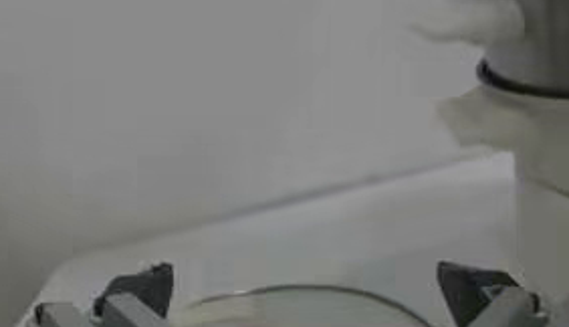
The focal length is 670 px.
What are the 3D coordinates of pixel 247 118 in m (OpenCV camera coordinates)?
(-0.040, -0.048, 0.703)

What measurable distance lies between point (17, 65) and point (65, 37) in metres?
0.061

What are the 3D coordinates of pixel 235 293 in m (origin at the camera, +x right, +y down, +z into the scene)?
(-0.041, 0.106, 0.554)

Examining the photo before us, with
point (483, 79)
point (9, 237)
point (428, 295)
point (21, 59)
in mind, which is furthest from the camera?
point (9, 237)

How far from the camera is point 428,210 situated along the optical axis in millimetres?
615

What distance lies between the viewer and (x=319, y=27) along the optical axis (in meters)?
0.677

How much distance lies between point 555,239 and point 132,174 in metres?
0.469

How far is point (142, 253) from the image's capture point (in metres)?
0.695

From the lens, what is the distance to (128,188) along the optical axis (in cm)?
72.3

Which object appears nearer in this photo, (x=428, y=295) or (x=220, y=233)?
(x=428, y=295)

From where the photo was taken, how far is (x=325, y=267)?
1.834 ft

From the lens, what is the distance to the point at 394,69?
0.691 meters

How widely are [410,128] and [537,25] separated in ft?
1.254

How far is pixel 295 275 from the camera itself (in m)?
0.557

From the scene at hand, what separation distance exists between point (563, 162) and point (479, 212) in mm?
242

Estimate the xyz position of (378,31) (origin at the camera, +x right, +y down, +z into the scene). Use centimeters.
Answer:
(9.6, -13.6, 67.9)

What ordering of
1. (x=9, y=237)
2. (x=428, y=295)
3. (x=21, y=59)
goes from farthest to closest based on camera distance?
1. (x=9, y=237)
2. (x=21, y=59)
3. (x=428, y=295)

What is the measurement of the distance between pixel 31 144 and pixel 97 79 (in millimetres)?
103

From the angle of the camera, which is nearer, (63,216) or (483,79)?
(483,79)

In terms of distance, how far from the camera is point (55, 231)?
0.737 meters

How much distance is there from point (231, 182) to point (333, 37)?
190 mm

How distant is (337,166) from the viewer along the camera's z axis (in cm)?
72.1

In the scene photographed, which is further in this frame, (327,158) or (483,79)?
(327,158)
